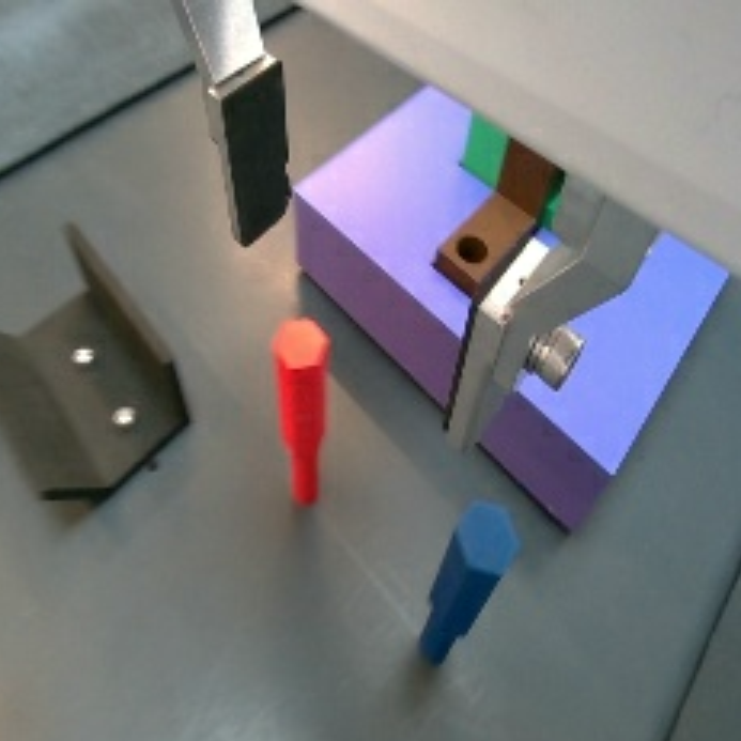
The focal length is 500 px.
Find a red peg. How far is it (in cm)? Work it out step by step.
Location: (299, 348)
Edges: (280, 410), (322, 410)
Size in the image = 322 - 280 = 42 px
Actual size ≈ 1.9 cm
Depth = focal length · actual size / size in the image = 500 · 1.9 / 42 = 22.6 cm
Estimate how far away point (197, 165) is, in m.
0.434
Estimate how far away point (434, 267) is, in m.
0.303
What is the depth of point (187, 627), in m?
0.261
